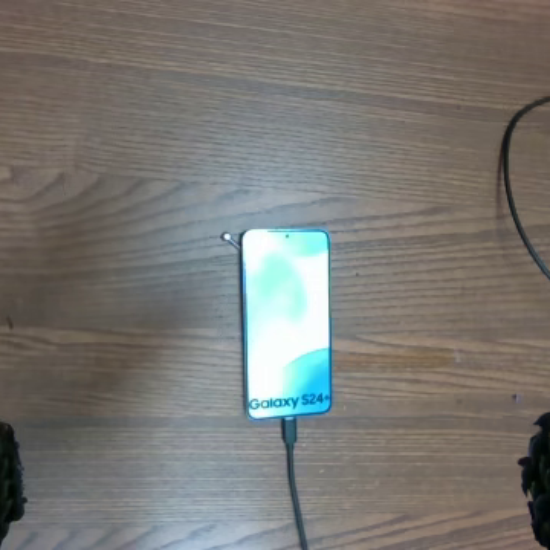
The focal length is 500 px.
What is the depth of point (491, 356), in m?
0.466
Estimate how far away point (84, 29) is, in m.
0.387
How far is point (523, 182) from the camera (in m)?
0.468
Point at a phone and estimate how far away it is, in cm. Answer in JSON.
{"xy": [283, 252], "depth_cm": 41.2}
